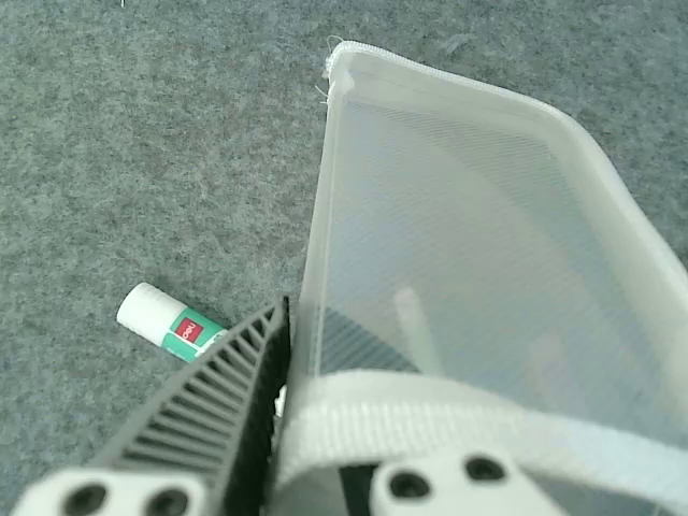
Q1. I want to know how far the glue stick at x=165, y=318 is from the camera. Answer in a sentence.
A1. I'd say 7.7 inches.

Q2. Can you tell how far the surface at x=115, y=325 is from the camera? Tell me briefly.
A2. Estimated at 8.2 inches.

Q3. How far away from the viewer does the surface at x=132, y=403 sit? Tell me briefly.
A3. 8.0 inches.

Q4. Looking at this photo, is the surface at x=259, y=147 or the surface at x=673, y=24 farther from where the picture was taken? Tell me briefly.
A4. The surface at x=673, y=24, by depth.

